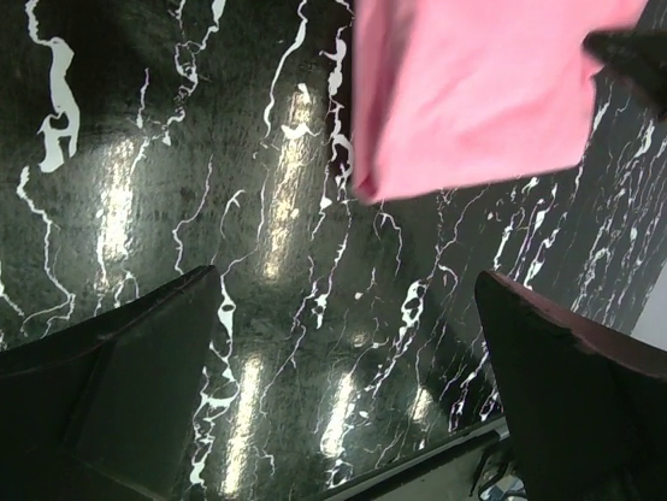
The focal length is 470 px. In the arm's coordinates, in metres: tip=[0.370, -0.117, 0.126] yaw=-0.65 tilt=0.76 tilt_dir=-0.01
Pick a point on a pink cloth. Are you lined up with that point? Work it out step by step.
Pink cloth: at (476, 12)
Going straight down, the gripper lands at: (210, 175)
Offset right in the picture ≈ 0.154 m
Offset up in the picture ≈ 0.073 m
Picture right, in the arm's axes = (cos(yaw), sin(yaw)) = (cos(-0.65), sin(-0.65)) = (0.796, -0.605)
Picture up, in the arm's axes = (-sin(yaw), cos(yaw)) = (0.605, 0.796)
Move = offset right * picture right + offset up * picture up = 0.154 * (0.796, -0.605) + 0.073 * (0.605, 0.796) = (0.167, -0.035) m
Goal = tip + move = (0.370, -0.117) + (0.167, -0.035) = (0.537, -0.152) m
Length of the move = sqrt(0.167^2 + (-0.035)^2) = 0.171 m
Lined up (within 0.02 m)? 0.171 >= 0.02, so no
